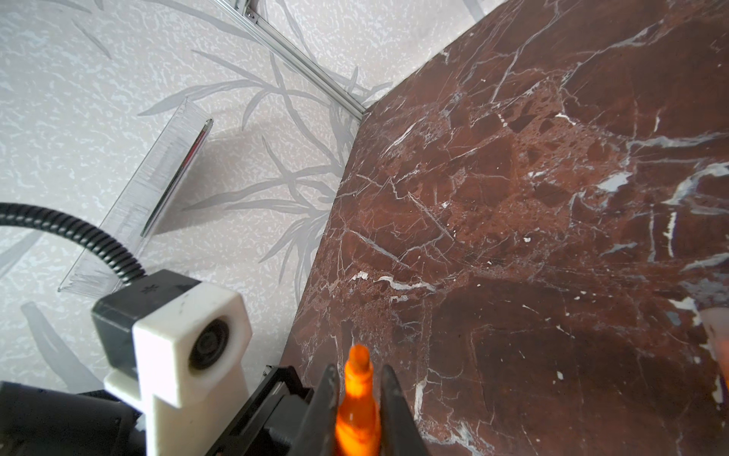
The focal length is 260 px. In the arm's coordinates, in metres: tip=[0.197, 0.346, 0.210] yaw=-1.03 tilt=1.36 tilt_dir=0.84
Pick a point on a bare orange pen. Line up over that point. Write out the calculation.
Bare orange pen: pixel (358, 431)
Spot straight below the gripper: (575, 424)
Error right in the image: about 0.021 m, after correcting for the viewing angle (in raw pixels, the point is left of the landing spot)
Error up in the image: about -0.018 m
Image right, in the arm's axes = (cos(yaw), sin(yaw)) = (cos(-1.03), sin(-1.03)) = (0.515, -0.857)
Image up, in the arm's axes = (-sin(yaw), cos(yaw)) = (0.857, 0.515)
Move = error right * image right + error up * image up = 0.021 * (0.515, -0.857) + (-0.018) * (0.857, 0.515) = (-0.005, -0.027) m
Goal = tip + move = (0.197, 0.346) + (-0.005, -0.027) = (0.192, 0.319) m
Distance to move = sqrt((-0.005)^2 + (-0.027)^2) = 0.027 m
Lined up already (within 0.02 m)? 0.027 >= 0.02, so no
